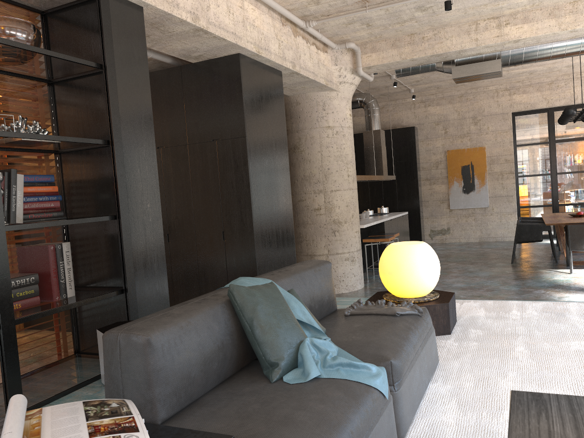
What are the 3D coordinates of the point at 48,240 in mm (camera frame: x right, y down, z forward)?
(-1751, 158, 3632)

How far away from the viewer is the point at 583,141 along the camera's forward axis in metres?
11.8

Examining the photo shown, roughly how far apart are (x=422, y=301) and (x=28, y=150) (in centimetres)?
299

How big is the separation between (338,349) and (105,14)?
2.71m

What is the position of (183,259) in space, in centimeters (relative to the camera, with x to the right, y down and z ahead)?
(-121, 45, 562)

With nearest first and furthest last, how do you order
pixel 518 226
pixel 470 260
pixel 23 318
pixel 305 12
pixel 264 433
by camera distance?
1. pixel 264 433
2. pixel 23 318
3. pixel 305 12
4. pixel 518 226
5. pixel 470 260

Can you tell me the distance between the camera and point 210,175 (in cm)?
539

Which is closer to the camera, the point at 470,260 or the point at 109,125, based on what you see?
the point at 109,125

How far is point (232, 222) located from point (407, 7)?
10.9ft

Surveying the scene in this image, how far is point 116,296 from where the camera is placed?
11.9 feet

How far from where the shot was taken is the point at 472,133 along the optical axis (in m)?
12.6

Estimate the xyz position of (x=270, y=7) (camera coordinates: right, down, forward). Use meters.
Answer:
(-0.23, -2.31, 5.54)

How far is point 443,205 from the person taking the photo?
12984 mm

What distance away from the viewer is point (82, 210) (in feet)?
12.1

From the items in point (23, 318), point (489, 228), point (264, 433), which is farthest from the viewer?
point (489, 228)

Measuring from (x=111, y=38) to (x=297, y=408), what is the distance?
285 cm

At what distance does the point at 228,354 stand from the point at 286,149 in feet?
14.0

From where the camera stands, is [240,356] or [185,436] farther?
[240,356]

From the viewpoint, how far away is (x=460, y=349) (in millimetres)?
3275

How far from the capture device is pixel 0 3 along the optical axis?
11.1 ft

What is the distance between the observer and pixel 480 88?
40.7 ft

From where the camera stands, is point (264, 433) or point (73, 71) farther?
point (73, 71)

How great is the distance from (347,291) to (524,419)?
19.9ft
